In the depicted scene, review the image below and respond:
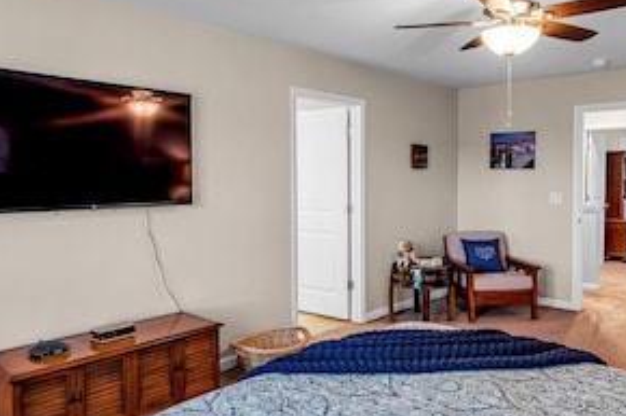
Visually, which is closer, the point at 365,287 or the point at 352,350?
the point at 352,350

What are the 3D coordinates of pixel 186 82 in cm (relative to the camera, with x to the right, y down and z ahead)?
(-81, -82, 362)

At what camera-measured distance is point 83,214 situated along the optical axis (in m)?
3.19

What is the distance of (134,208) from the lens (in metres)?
3.39

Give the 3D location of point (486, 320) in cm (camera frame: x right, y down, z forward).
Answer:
(162, 102, 510)

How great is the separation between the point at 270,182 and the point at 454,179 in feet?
8.87

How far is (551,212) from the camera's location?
546 cm

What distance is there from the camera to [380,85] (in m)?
5.08

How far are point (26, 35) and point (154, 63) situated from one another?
0.72m

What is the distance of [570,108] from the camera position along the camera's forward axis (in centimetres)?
522

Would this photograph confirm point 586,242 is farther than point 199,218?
Yes

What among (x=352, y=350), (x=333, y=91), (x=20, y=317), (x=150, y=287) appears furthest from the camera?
(x=333, y=91)

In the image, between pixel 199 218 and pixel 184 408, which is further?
pixel 199 218

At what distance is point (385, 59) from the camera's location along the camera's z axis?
4.57m

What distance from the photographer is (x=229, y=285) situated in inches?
156

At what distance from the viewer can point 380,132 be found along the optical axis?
5.12 m

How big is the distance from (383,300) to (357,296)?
35 centimetres

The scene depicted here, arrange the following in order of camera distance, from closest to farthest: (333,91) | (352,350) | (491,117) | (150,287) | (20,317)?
(352,350)
(20,317)
(150,287)
(333,91)
(491,117)

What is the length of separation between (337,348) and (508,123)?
419 cm

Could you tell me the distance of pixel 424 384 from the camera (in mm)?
1940

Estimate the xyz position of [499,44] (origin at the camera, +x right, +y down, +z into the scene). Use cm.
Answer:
(88, -77, 252)

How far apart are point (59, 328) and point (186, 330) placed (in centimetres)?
67

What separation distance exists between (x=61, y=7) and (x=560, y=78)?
172 inches
